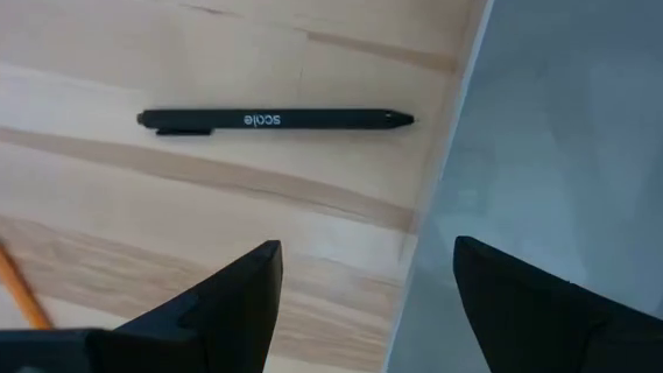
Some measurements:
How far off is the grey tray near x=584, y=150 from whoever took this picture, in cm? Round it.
The depth is 18 centimetres.

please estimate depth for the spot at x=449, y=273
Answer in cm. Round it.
It's about 20 centimetres away.

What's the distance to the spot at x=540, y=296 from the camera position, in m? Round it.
Around 0.07 metres.

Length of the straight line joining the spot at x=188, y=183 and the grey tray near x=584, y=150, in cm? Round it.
Just about 20 centimetres.

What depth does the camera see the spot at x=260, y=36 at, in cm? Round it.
The depth is 19 centimetres.

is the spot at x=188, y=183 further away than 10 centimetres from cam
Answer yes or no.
yes

